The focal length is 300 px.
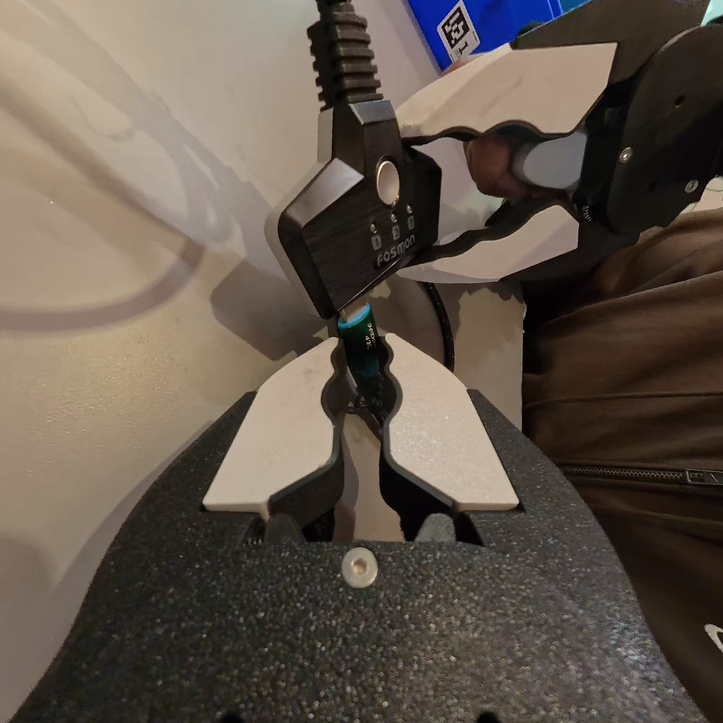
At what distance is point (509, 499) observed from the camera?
0.06m

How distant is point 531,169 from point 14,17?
21.1 centimetres

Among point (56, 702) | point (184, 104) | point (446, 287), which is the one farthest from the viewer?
point (446, 287)

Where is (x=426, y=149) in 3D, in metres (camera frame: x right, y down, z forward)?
(0.062, -0.202, 0.289)

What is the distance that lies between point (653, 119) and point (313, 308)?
159 millimetres

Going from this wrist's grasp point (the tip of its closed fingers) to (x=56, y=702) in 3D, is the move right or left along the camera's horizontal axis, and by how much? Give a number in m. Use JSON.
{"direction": "left", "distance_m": 0.039}

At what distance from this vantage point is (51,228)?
0.10 meters

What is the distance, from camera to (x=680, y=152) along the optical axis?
0.13m

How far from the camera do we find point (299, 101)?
0.599 feet

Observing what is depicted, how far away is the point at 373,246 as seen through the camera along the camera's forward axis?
0.388 ft

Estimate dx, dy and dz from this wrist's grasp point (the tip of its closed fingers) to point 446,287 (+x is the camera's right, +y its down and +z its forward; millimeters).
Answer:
(76, -55, 124)

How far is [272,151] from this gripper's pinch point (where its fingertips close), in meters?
0.11

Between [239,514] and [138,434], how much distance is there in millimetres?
63

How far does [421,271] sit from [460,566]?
13.3cm

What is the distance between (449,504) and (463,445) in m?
0.02

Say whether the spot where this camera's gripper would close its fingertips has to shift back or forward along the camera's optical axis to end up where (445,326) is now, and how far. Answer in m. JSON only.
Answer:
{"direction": "forward", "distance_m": 0.098}

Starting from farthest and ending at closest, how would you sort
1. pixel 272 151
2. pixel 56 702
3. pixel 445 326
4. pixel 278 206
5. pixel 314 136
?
1. pixel 445 326
2. pixel 314 136
3. pixel 272 151
4. pixel 278 206
5. pixel 56 702

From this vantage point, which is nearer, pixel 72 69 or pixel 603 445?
pixel 72 69

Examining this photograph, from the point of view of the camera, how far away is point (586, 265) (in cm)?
16.3

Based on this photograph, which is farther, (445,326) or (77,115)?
(445,326)

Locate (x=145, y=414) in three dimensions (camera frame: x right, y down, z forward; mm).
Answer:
(-73, 18, 103)

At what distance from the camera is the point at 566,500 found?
0.209 feet

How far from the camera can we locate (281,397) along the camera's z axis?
9.1cm

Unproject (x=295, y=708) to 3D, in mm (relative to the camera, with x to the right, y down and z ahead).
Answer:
(-8, 42, 37)

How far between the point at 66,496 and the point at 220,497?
0.197ft

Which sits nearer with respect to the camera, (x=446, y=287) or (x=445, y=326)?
(x=445, y=326)

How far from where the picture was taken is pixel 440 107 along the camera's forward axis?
0.12 meters
